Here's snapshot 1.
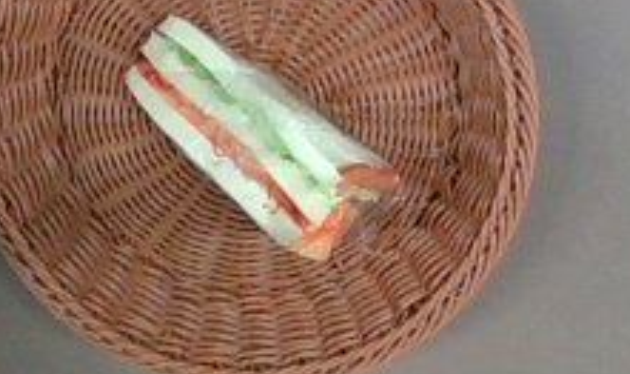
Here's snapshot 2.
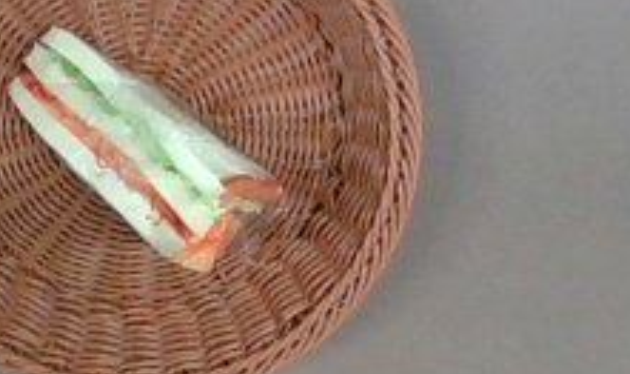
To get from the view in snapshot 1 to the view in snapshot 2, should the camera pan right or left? right
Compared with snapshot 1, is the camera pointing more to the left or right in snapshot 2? right
